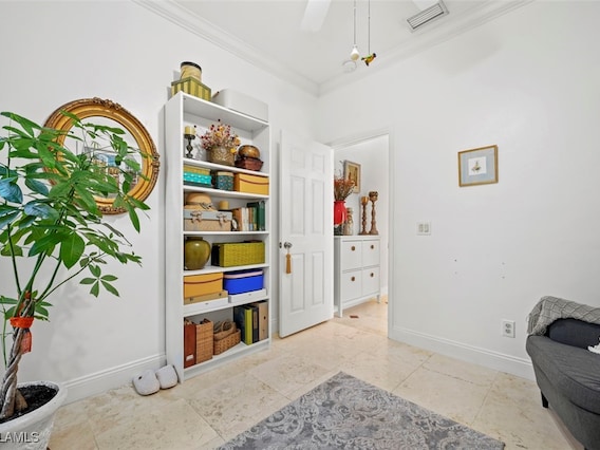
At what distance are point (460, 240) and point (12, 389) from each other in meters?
2.84

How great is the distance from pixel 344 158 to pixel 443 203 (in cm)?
220

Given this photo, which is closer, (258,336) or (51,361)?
(51,361)

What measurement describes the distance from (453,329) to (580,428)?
1174 mm

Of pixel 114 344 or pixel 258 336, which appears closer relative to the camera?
pixel 114 344

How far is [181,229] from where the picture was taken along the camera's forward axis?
2.05 m

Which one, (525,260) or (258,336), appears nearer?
(525,260)

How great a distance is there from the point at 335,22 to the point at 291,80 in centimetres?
90

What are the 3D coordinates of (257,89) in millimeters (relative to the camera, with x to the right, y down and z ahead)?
(-437, -1398, 2892)

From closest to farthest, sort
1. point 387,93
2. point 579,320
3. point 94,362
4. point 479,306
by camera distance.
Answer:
1. point 579,320
2. point 94,362
3. point 479,306
4. point 387,93

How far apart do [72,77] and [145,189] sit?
2.67 ft

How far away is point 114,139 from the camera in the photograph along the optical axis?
1.31 meters

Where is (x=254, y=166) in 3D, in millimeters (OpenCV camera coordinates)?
(-417, -537, 2574)

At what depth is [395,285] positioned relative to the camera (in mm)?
2725

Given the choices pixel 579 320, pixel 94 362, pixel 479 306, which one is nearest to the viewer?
pixel 579 320

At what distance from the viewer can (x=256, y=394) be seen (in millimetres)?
1860

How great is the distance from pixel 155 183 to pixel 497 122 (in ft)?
8.81

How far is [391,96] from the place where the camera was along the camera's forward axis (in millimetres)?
2784

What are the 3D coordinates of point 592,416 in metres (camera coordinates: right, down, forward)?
(1.23, 0.80, 1.15)

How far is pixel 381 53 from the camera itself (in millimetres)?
2737

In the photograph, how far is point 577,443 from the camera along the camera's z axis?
1.40 meters

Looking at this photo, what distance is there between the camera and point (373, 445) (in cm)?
141

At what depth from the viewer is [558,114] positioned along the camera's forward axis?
1915 mm
